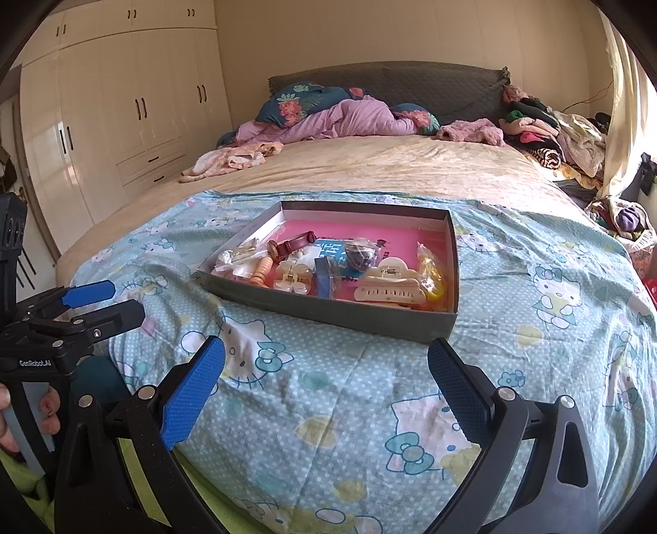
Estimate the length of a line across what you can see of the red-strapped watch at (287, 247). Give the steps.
Actual span ≈ 6.7 cm
Opposite edges: (267, 252), (314, 241)
Span in pixels = √((314 - 267)² + (252 - 241)²) = 48 px
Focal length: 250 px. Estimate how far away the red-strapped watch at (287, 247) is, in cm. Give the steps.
Distance = focal length × actual span / span in pixels = 250 × 6.7 / 48 = 34.9 cm
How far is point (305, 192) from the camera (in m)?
0.583
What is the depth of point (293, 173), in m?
0.767
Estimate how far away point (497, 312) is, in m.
0.225
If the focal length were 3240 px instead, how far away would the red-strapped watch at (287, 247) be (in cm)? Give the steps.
Distance = focal length × actual span / span in pixels = 3240 × 6.7 / 48 = 452.2 cm
